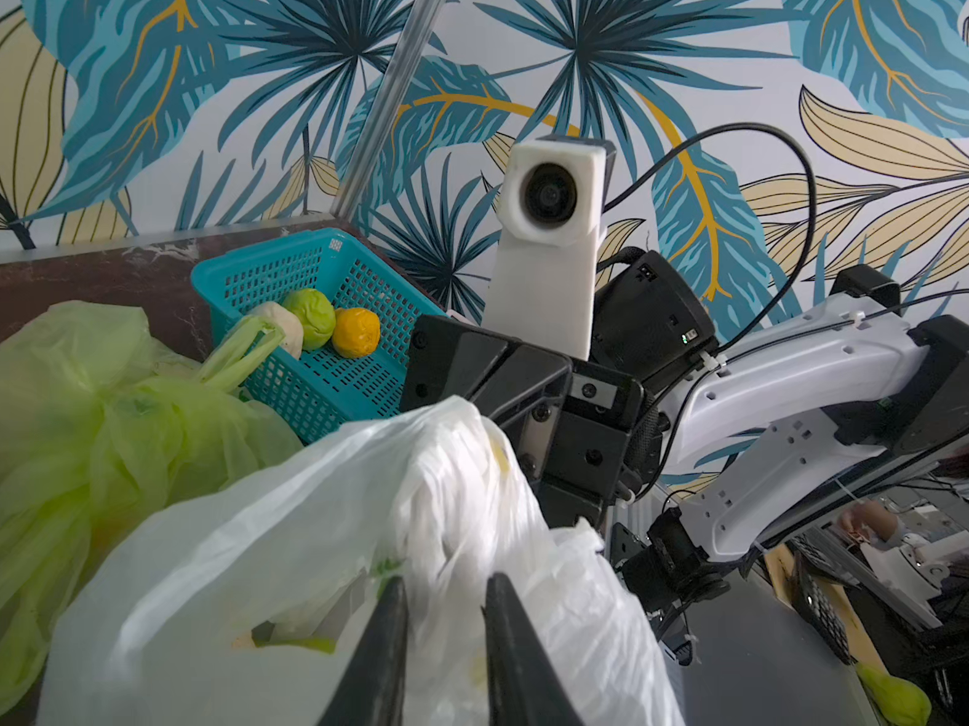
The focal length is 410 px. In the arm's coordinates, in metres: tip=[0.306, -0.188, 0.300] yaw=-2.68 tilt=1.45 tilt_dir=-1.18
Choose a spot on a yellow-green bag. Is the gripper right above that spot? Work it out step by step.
Yellow-green bag: pixel (96, 430)
Where the gripper would land: (446, 589)
Error right in the image ≈ -0.131 m
Error up in the image ≈ 0.112 m
Image right, in the arm's axes = (cos(yaw), sin(yaw)) = (cos(-2.68), sin(-2.68)) = (-0.895, -0.445)
Image up, in the arm's axes = (-sin(yaw), cos(yaw)) = (0.445, -0.895)
Move = error right × image right + error up × image up = -0.131 × (-0.895, -0.445) + 0.112 × (0.445, -0.895) = (0.167, -0.042) m
Target = tip + move = (0.306, -0.188) + (0.167, -0.042) = (0.473, -0.230) m
Length of the move = √(0.167² + (-0.042)²) = 0.172 m
Lined up (within 0.02 m)? 0.172 ≥ 0.02, so no
